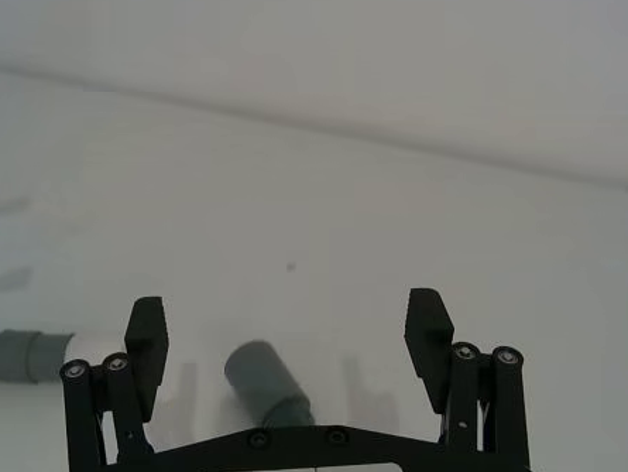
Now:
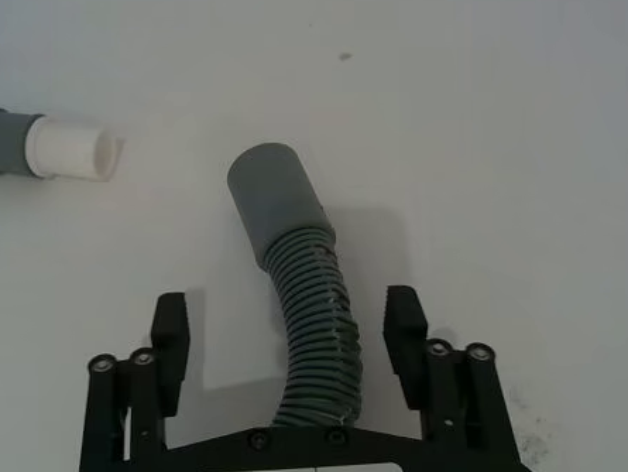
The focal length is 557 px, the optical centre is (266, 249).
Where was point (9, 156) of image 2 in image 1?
[49, 367]
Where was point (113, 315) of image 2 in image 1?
out of view
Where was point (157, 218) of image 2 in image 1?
[169, 404]
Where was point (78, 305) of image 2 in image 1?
out of view
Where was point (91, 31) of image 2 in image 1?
[96, 264]
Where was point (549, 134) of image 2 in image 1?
hidden
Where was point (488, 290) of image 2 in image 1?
[413, 431]
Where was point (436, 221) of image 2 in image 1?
[370, 386]
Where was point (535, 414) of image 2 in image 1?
out of view
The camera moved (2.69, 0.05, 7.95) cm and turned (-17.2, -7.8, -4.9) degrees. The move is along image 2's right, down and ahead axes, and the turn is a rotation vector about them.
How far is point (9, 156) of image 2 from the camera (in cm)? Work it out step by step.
Same point in image 1: (49, 367)
Lens distortion: small
Corrected for the turn = (49, 367) rotated by (17.2, 7.8, 4.9) degrees = (133, 182)
Shift in x = 133 - 9 = 124 px
Pixels from centre = 133 - 266 = -133 px
Depth = (focal length * move right - pixels from centre * move ahead) / shift = (557 * 2.69 - (-133) * 7.95) / 124 = (1498.33 - (-1057.35)) / 124 = 2555.68 / 124 = 20.6 cm
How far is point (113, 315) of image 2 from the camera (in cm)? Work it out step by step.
Same point in image 1: out of view, so can't triangulate
Depth by eye: about 18.2 cm
